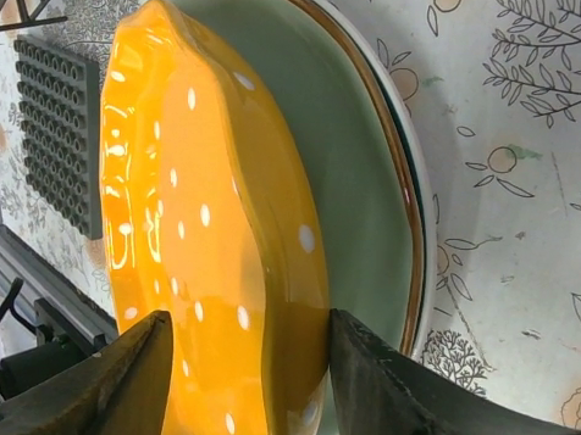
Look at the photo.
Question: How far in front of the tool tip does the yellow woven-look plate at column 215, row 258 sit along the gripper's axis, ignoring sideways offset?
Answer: About 0.5 inches along the axis.

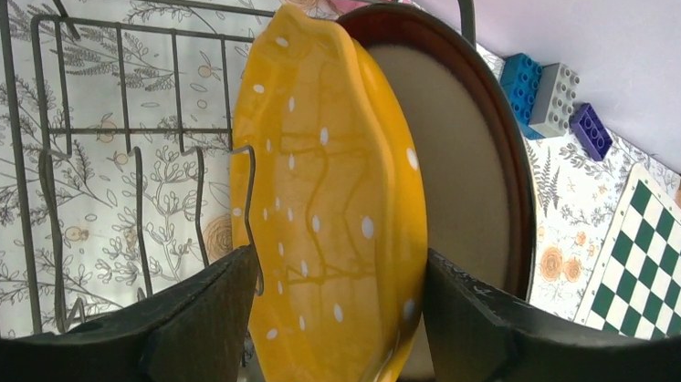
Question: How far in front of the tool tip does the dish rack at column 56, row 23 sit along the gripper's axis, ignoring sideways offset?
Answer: About 6.0 inches along the axis.

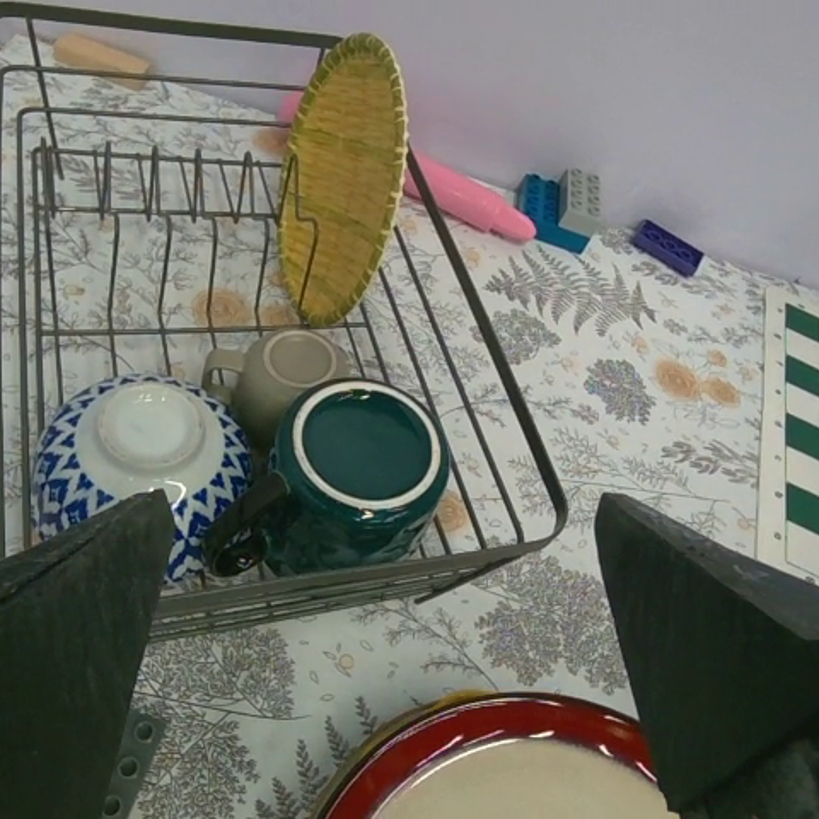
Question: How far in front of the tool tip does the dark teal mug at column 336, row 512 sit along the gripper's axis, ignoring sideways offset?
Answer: About 3.5 inches along the axis.

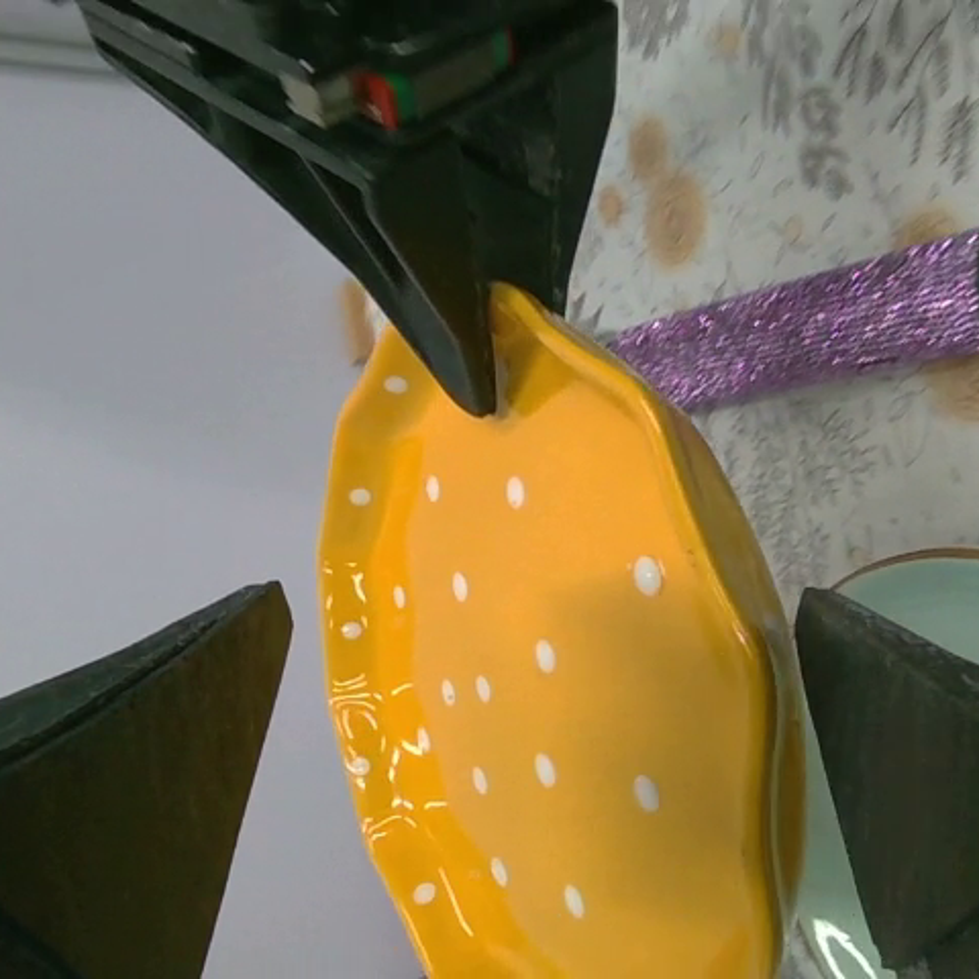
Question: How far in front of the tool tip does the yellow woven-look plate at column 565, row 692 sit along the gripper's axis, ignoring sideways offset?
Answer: About 0.8 inches along the axis.

